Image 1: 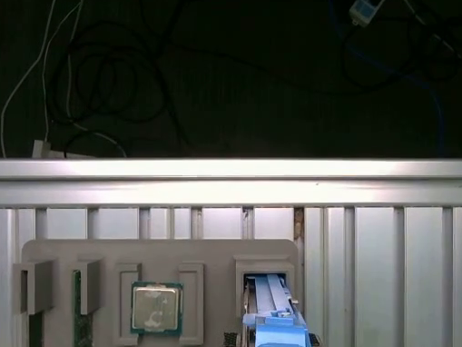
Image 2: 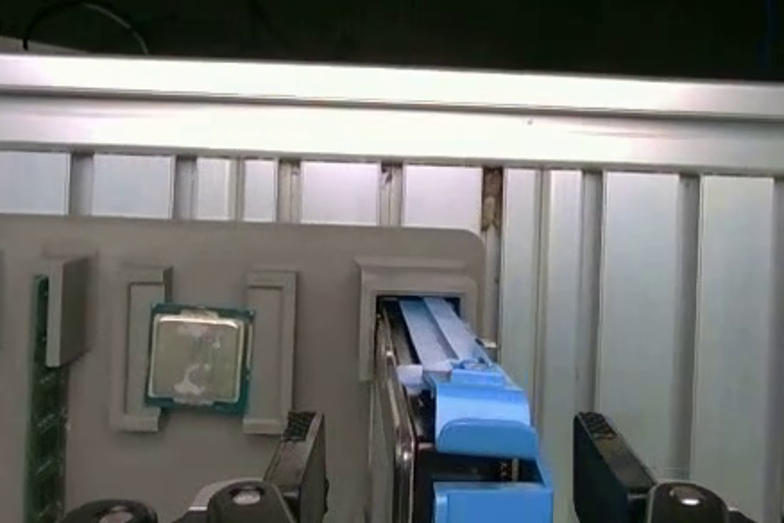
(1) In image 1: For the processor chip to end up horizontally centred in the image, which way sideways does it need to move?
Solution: right
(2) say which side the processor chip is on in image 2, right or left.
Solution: left
